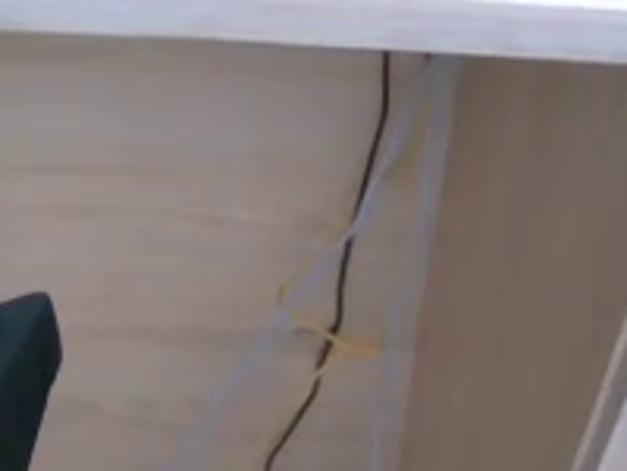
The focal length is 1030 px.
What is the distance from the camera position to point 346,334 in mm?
1024

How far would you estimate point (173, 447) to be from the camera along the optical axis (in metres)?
1.158

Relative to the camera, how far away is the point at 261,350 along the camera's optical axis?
3.440 ft

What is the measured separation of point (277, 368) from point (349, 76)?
1.137 feet

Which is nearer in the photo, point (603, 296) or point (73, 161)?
point (603, 296)

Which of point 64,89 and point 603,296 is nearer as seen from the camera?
point 603,296

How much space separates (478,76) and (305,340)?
37.9cm

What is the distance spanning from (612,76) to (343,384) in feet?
2.187

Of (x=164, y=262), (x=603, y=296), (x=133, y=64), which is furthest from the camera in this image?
(x=164, y=262)

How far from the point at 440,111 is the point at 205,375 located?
1.294 feet

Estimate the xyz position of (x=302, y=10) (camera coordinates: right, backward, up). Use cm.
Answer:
(-0.4, -34.6, 7.0)

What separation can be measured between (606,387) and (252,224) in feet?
1.743

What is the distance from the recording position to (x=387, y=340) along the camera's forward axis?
3.379ft

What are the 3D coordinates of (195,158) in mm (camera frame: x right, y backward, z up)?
(-100, -905, 61)

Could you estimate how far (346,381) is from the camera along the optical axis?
1070mm

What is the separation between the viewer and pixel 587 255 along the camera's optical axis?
48.1 cm

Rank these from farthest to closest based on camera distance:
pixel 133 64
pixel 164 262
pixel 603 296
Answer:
pixel 164 262 → pixel 133 64 → pixel 603 296

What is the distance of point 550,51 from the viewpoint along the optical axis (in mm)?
347

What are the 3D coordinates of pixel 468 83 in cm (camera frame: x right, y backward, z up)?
(11.3, -78.2, 10.9)

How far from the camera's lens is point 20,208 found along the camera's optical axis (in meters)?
0.947

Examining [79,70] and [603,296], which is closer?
[603,296]

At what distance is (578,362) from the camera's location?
0.492 m

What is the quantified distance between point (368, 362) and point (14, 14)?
0.743 m
